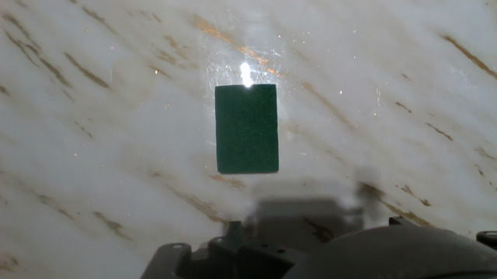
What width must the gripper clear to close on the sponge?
I'd put it at 69 mm.

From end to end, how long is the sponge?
I'd say 98 mm.

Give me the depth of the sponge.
Roughly 396 mm.

